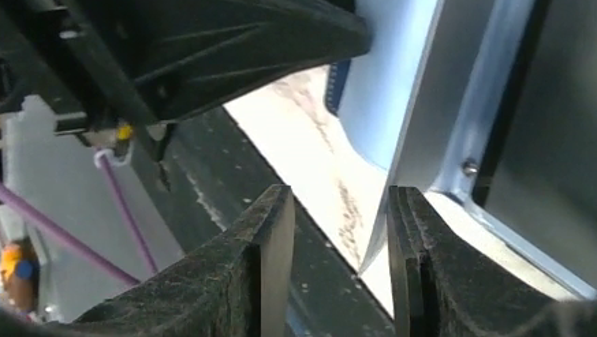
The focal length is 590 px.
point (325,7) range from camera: 7.6 inches.
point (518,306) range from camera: 2.8 inches.
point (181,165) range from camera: 15.5 inches.
